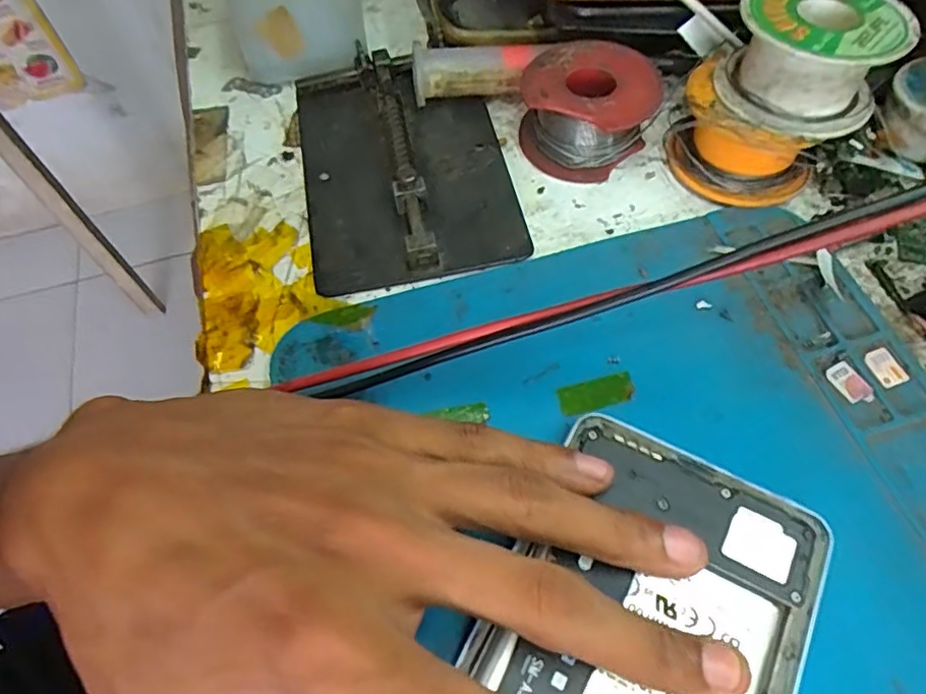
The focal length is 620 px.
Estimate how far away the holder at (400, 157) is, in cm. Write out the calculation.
Opposite edges: (380, 50), (424, 281)
True size: about 9.1 cm
Apparent size = sqrt((424 - 380)^2 + (281 - 50)^2) = 235 px
Distance = focal length * true size / apparent size = 620 * 9.1 / 235 = 24.0 cm
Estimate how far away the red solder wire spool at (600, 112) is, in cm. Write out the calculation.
Opposite edges: (521, 95), (663, 95)
True size: about 5.5 cm
Apparent size = 663 - 521 = 142 px
Distance = focal length * true size / apparent size = 620 * 5.5 / 142 = 24.0 cm
